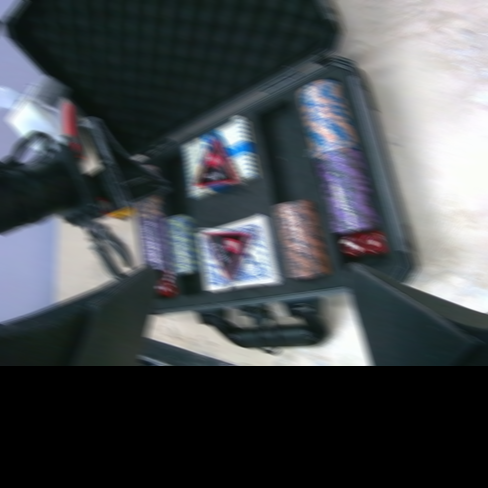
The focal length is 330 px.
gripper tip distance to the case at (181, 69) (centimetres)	29.9
